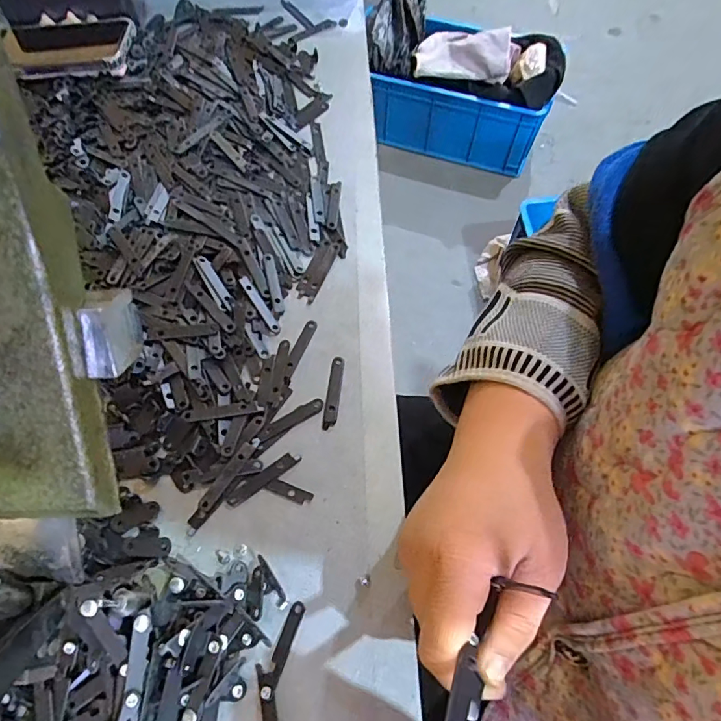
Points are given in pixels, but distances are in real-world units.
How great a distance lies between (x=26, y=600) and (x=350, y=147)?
41.5 cm

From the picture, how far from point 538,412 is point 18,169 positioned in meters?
0.244

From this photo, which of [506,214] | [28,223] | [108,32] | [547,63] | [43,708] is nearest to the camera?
[28,223]

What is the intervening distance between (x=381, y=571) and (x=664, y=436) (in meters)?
0.168

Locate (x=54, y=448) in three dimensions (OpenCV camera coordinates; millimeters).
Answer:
(-88, 25, 137)

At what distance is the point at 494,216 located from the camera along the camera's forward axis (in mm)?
1604

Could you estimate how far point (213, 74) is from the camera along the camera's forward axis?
18.96 inches

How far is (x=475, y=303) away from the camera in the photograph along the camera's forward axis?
1.359 meters

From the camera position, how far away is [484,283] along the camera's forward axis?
1377mm

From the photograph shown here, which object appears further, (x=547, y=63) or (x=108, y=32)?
(x=547, y=63)

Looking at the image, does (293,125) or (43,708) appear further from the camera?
(293,125)

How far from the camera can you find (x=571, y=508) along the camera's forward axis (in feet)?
0.878

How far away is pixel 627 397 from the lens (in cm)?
23.4

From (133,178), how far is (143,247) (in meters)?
0.075

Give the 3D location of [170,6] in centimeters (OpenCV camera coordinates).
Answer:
(-20.3, -37.2, 54.7)

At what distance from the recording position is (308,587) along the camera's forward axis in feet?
0.947

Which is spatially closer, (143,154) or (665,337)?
(665,337)

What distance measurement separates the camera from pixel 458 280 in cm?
139.1

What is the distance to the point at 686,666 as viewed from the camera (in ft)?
0.637

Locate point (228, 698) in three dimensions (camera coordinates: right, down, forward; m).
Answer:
(-0.072, 0.185, 0.258)

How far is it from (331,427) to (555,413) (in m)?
0.139

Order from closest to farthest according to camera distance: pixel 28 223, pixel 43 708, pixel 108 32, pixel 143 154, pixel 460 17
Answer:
pixel 28 223
pixel 43 708
pixel 143 154
pixel 108 32
pixel 460 17

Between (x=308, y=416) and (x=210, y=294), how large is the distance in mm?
120
